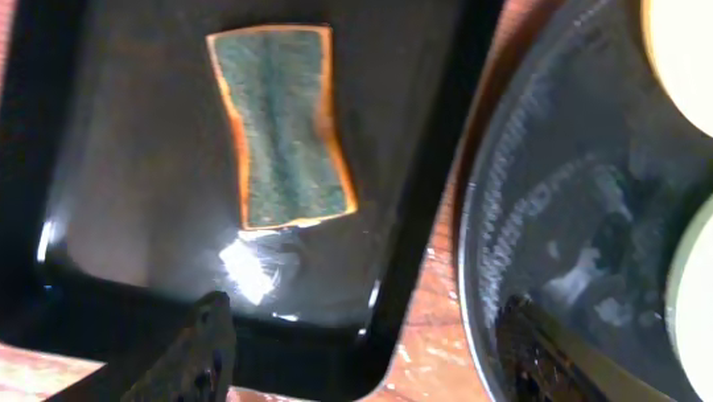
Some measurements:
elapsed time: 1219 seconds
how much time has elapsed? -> 1219 seconds
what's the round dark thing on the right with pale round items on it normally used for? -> holding or serving things
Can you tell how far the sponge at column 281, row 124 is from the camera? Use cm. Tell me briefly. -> Around 19 cm.
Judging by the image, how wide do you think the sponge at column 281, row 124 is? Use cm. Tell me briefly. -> Close to 5 cm.
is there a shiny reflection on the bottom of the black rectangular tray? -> yes, there is
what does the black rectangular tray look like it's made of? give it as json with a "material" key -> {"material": "plastic"}
